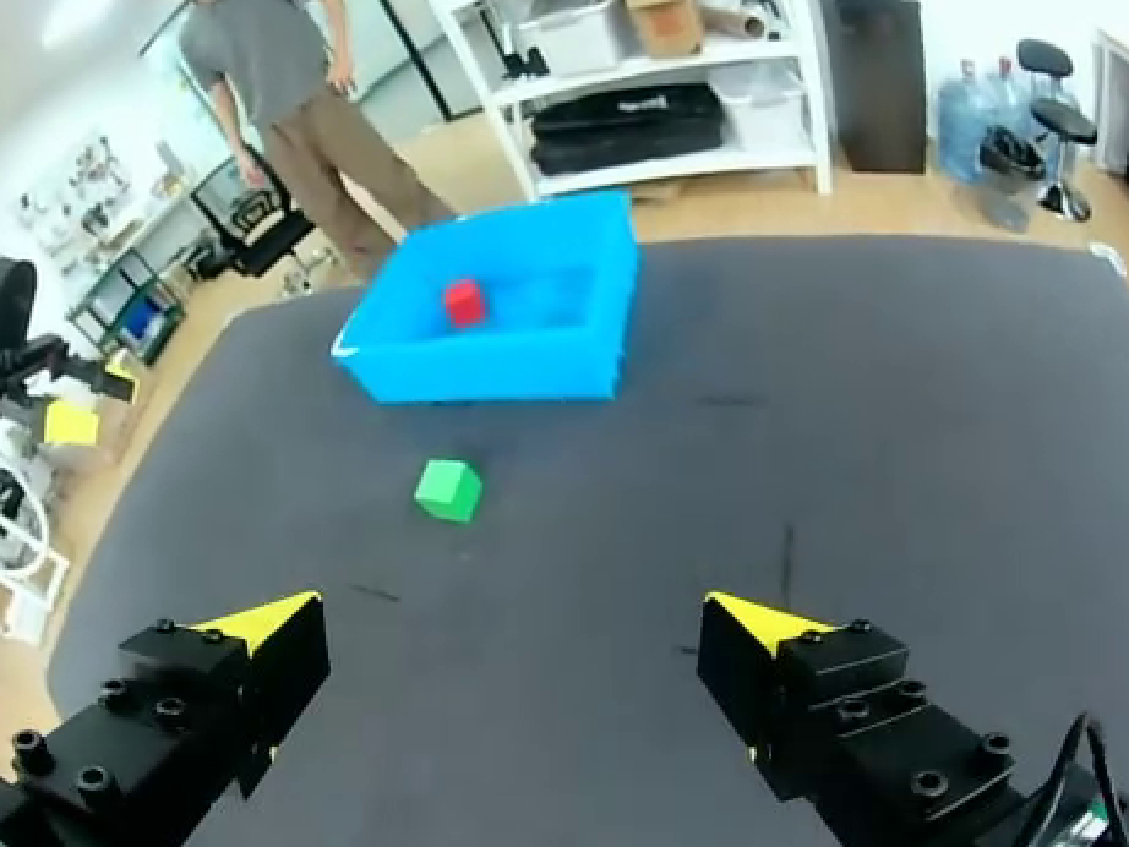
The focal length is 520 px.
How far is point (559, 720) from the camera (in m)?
0.246
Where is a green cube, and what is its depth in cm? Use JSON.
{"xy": [449, 490], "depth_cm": 33.3}
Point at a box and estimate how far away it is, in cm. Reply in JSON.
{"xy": [488, 373], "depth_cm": 37.2}
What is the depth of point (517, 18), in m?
1.583
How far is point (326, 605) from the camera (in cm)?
34.8
